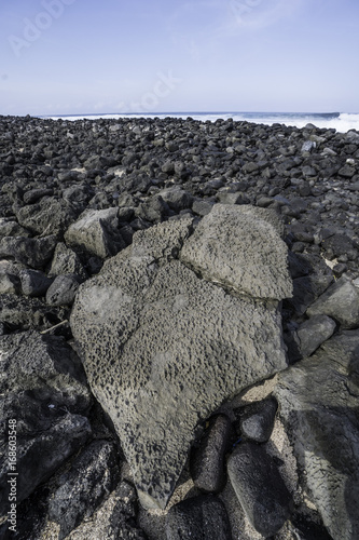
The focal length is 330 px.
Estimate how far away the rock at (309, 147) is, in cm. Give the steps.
Endpoints: (301, 146), (316, 146)
Real size ≈ 29.3 cm
Apparent size = 316 − 301 = 15 px
Distance from the camera = focal length × real size / apparent size = 330 × 29.3 / 15 = 644.6 cm
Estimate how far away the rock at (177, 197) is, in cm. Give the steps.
Endpoints: (159, 195), (191, 195)
Real size ≈ 37.7 cm
Apparent size = 191 − 159 = 32 px
Distance from the camera = focal length × real size / apparent size = 330 × 37.7 / 32 = 388.8 cm
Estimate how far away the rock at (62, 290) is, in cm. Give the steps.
Endpoints: (47, 290), (77, 290)
Real size ≈ 21.6 cm
Apparent size = 77 − 47 = 30 px
Distance from the camera = focal length × real size / apparent size = 330 × 21.6 / 30 = 237.6 cm
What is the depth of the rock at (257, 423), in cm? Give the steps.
Endpoints: (262, 400), (262, 443)
Real size ≈ 22.3 cm
Apparent size = 443 − 400 = 43 px
Distance from the camera = focal length × real size / apparent size = 330 × 22.3 / 43 = 171.1 cm
